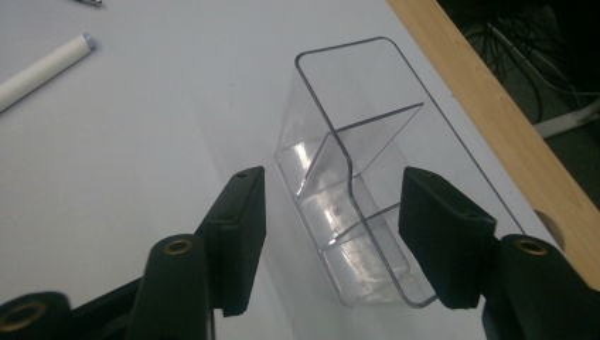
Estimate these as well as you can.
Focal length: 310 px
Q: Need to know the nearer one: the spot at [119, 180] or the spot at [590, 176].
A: the spot at [119, 180]
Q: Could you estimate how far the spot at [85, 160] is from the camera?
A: 20.9 cm
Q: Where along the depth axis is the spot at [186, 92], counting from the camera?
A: 24.7 cm
